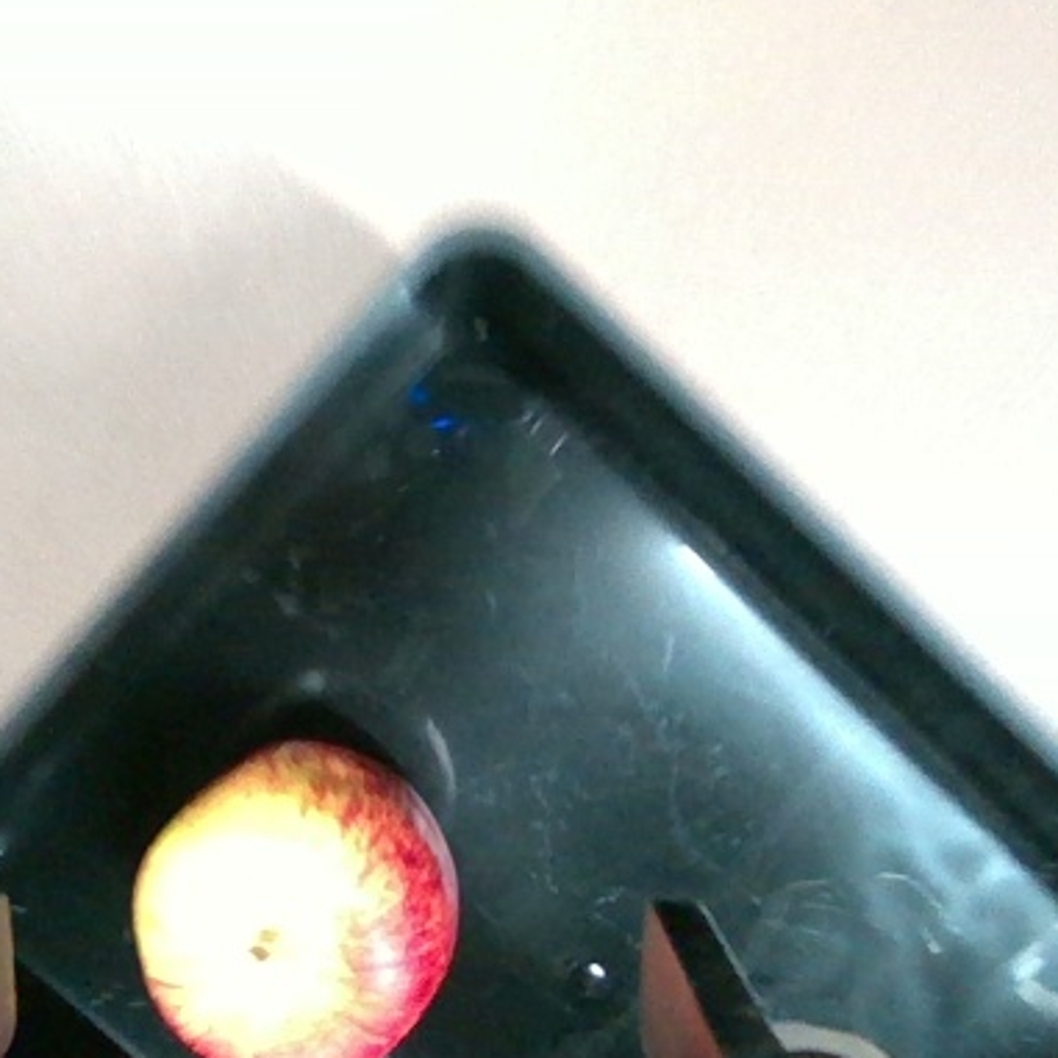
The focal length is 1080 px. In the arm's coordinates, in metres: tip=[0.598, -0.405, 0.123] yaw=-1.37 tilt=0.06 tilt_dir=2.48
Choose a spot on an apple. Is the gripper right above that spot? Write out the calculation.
Apple: pixel (292, 912)
Spot straight below the gripper: (366, 782)
Gap right in the image ~ -0.014 m
Gap up in the image ~ -0.020 m
Image right, in the arm's axes = (cos(yaw), sin(yaw)) = (cos(-1.37), sin(-1.37)) = (0.199, -0.980)
Image up, in the arm's axes = (-sin(yaw), cos(yaw)) = (0.980, 0.199)
Move = gap right * image right + gap up * image up = -0.014 * (0.199, -0.980) + (-0.020) * (0.980, 0.199) = (-0.022, 0.010) m
New position = tip + move = (0.598, -0.405) + (-0.022, 0.010) = (0.576, -0.395) m
Distance to move = sqrt((-0.022)**2 + 0.010**2) = 0.024 m
Lined up (within 0.02 m)? 0.024 >= 0.02, so no
